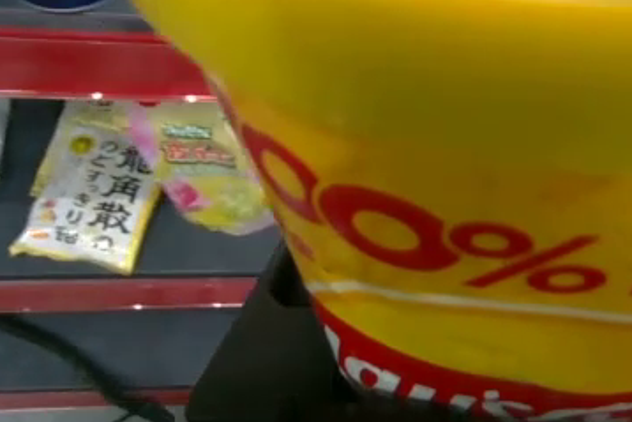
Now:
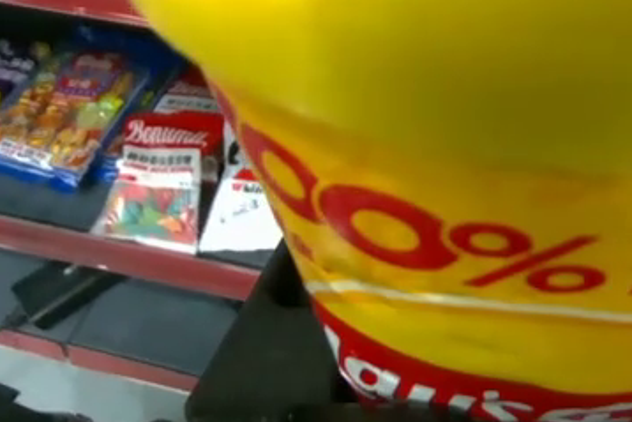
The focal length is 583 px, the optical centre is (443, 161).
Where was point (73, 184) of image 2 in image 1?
out of view
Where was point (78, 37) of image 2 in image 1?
out of view
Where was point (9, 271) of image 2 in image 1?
out of view
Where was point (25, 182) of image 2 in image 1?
out of view
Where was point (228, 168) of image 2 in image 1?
out of view
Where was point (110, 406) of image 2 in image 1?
out of view
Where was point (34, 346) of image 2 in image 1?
out of view
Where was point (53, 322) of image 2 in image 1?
out of view
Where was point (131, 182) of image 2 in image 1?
out of view
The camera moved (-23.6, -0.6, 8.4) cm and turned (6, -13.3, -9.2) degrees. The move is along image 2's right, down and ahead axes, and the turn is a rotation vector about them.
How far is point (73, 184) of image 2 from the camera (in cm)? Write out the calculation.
In image 1: out of view, so can't triangulate
Estimated depth ≈ 68.3 cm
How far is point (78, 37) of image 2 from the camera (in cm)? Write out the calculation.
In image 1: out of view, so can't triangulate
Estimated depth ≈ 79.5 cm
